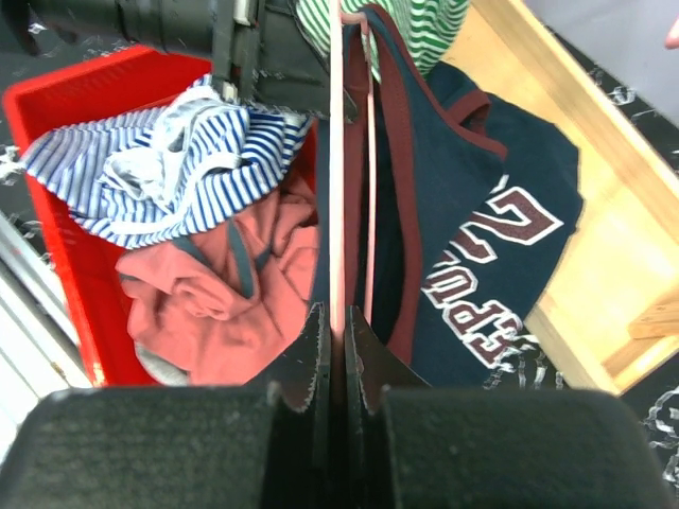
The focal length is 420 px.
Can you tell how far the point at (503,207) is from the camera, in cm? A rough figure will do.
42 cm.

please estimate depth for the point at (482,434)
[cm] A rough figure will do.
3 cm.

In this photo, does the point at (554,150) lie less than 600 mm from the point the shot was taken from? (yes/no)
Yes.

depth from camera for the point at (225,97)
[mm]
259 mm.

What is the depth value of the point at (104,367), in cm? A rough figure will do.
37 cm.

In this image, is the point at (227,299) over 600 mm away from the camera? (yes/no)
No.

